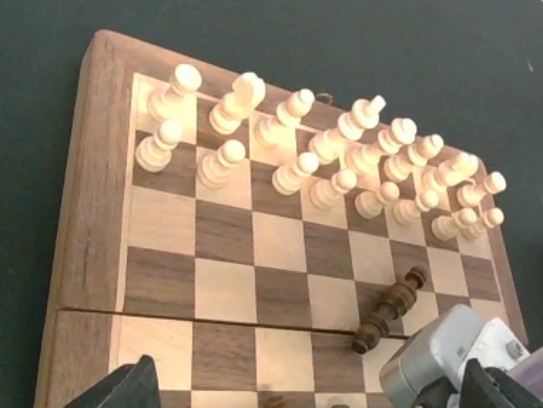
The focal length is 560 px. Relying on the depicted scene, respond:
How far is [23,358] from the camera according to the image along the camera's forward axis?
0.745 ft

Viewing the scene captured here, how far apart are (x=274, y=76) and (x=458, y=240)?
0.162m

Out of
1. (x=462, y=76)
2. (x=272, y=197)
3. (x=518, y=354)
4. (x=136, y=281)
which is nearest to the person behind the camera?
(x=518, y=354)

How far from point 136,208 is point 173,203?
0.018 meters

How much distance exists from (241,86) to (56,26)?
0.108 metres

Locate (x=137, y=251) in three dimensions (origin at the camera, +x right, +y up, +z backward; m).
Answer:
(-0.057, -0.020, -0.243)

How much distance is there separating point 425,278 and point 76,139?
0.195 meters

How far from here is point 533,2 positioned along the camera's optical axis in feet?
2.212

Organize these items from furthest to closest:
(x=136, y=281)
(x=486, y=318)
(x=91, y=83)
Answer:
(x=486, y=318) > (x=91, y=83) > (x=136, y=281)

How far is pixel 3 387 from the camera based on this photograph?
0.220 meters

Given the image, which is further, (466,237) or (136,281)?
(466,237)

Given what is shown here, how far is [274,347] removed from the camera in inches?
10.16

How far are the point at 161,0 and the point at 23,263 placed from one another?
0.604 ft

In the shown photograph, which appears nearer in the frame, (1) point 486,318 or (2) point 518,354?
(2) point 518,354

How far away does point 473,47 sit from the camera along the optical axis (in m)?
0.535

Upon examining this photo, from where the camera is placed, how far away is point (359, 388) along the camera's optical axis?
273mm

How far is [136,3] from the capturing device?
0.332 meters

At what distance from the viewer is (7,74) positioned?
0.272m

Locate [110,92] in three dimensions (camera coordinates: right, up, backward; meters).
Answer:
(-0.076, 0.053, -0.269)

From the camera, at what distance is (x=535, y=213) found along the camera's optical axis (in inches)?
18.59

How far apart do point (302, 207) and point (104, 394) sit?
0.228 m

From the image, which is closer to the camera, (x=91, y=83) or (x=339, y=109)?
(x=91, y=83)

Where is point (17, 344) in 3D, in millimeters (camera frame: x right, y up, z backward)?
(-101, -56, -229)
